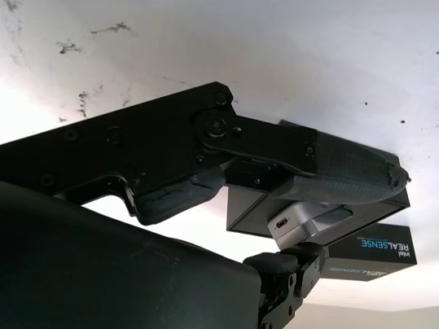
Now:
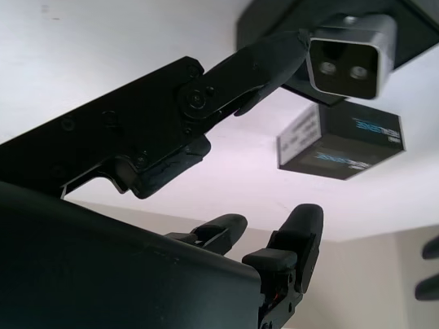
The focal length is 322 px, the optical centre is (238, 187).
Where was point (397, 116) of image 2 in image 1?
[407, 227]
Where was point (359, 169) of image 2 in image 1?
[376, 275]
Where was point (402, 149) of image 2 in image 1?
[413, 262]
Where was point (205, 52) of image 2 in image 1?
[211, 202]
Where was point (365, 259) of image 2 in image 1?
[434, 324]
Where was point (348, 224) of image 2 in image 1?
[398, 298]
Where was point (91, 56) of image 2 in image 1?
[122, 209]
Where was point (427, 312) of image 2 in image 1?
out of view
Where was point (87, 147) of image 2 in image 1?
on the gripper
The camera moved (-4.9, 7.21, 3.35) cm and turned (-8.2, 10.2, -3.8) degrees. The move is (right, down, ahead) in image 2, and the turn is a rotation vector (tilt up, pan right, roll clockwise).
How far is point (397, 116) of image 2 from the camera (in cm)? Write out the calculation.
Same point in image 1: (407, 227)
Lens distortion: small
With the camera's turn undone = (407, 227) rotated by (8.2, -10.2, 3.8) degrees = (337, 188)
Shift in y = 188 - 116 = 72 px
Pixels from centre = 188 - 187 = 1 px
Depth = (focal length × move down - pixels from centre × move ahead) / shift = (322 × 7.21 - 1 × 3.35) / 72 = (2321.62 - 3.35) / 72 = 2318.27 / 72 = 32.2 cm
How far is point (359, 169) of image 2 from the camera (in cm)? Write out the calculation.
Same point in image 1: (376, 275)
Lens distortion: small
With the camera's turn undone = (376, 275) rotated by (8.2, -10.2, 3.8) degrees = (305, 230)
Shift in y = 230 - 169 = 61 px
Pixels from centre = 230 - 187 = 43 px
Depth = (focal length × move down - pixels from centre × move ahead) / shift = (322 × 7.21 - 43 × 3.35) / 61 = (2321.62 - 144.05) / 61 = 2177.57 / 61 = 35.7 cm
